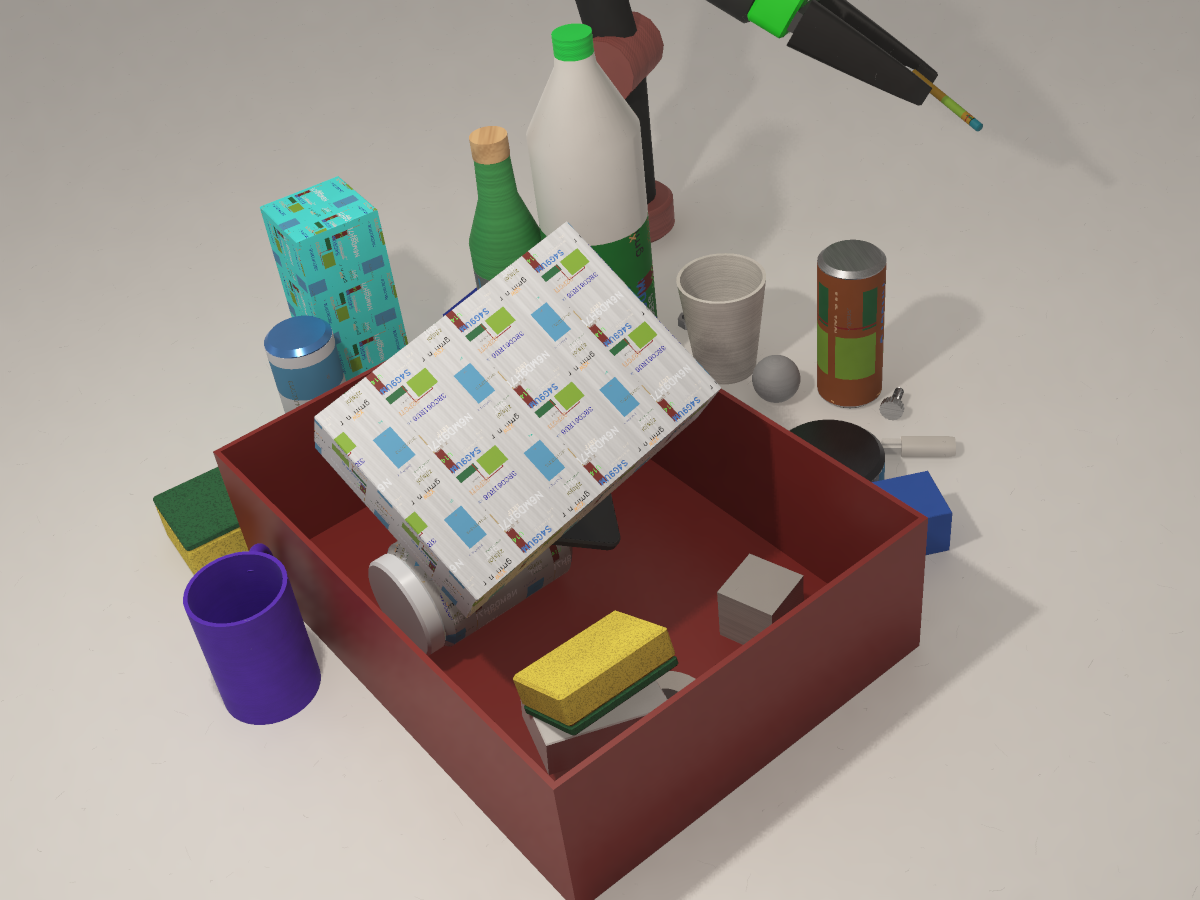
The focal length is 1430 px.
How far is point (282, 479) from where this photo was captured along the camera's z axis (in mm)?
1067

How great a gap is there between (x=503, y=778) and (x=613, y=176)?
474mm

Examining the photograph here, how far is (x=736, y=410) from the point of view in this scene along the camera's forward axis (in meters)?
1.008

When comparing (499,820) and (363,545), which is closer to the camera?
(499,820)

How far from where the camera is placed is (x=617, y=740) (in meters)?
0.788

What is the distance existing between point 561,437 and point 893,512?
0.219m

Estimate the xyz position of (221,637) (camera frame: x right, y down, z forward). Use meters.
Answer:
(-0.244, 0.121, 0.922)

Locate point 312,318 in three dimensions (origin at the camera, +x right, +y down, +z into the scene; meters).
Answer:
(-0.224, -0.102, 1.112)

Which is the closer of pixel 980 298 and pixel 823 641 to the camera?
pixel 823 641

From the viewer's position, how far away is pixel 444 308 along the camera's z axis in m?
1.344

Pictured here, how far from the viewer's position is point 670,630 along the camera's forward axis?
1003 millimetres

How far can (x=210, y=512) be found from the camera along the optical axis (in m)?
1.091

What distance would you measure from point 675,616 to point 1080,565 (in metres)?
0.291

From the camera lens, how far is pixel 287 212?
1127 mm

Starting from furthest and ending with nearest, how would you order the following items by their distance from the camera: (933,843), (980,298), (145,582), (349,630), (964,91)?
(964,91)
(980,298)
(145,582)
(349,630)
(933,843)

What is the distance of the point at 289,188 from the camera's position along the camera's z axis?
1551 mm

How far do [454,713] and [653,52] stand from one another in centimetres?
70.0
